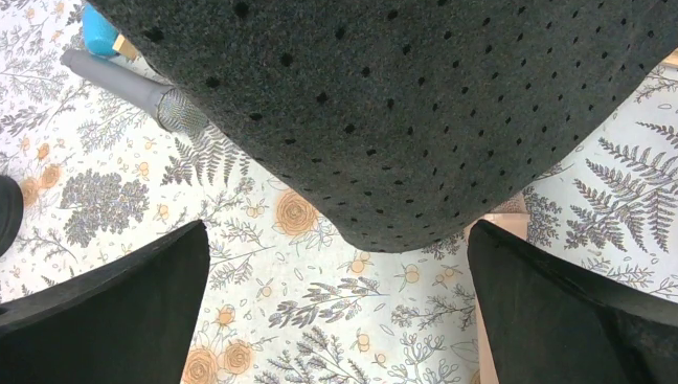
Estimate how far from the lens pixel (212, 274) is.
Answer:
43.9 centimetres from the camera.
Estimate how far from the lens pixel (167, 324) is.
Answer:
11.5 centimetres from the camera.
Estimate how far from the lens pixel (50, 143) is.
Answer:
55.4 centimetres from the camera.
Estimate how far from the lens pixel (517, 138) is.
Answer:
25.7 centimetres from the camera.
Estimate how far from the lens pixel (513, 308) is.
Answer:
11.2 centimetres from the camera.
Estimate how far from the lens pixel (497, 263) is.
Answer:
12.3 centimetres from the camera.
